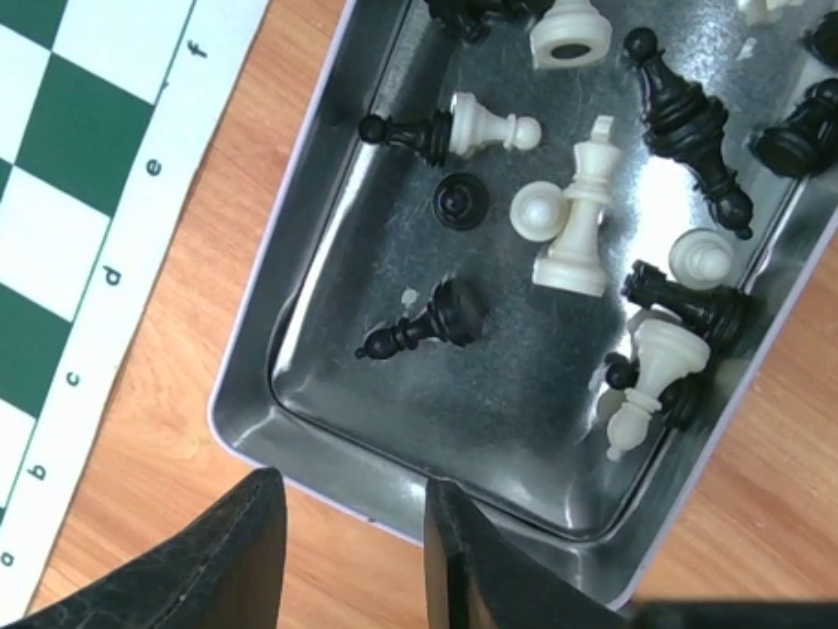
what's the forward distance to the cream-white plastic pawn at (673, 353) from the fingertips along the gripper's axis -> 5.7cm
Looking at the image, does the cream-white plastic pawn at (673, 353) sit to the right of the end effector? Return a boolean. -> True
Is the gripper lined up with the metal tray at (474, 417) to within 4cm? Return a boolean. -> False
